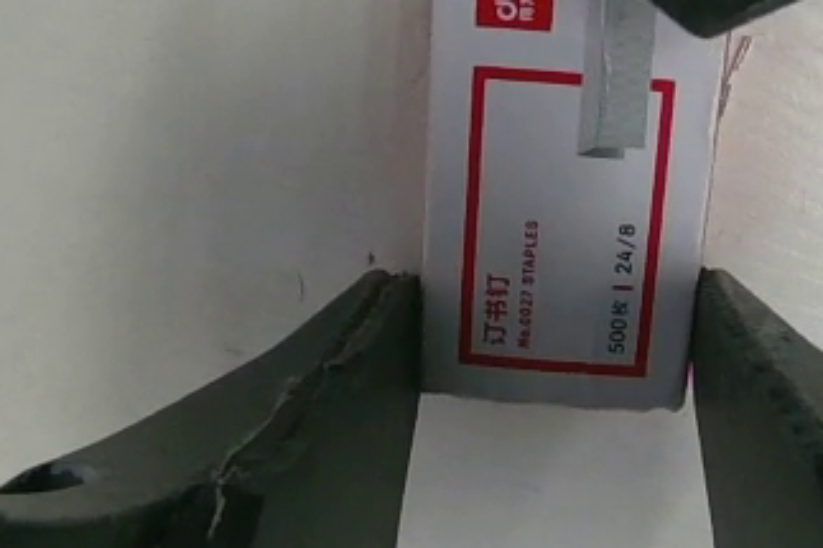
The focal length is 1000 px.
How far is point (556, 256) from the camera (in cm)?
13.6
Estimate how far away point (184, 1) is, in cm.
14.0
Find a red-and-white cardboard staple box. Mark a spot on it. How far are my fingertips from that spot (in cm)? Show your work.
Where the fingertips would meet: at (552, 289), depth ≈ 14.9 cm
Red-and-white cardboard staple box: at (564, 187), depth ≈ 13.4 cm
Ahead = object depth − fingertip depth = 13.4 − 14.9 = -1.5 cm
Right of the fingertips ≈ 0.2 cm
Down from the fingertips ≈ -1.5 cm
Straight-line distance = √(ahead² + right² + down²) = √((-1.5)² + 0.2² + (-1.5)²) = 2.1 cm
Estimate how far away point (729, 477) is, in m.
0.116
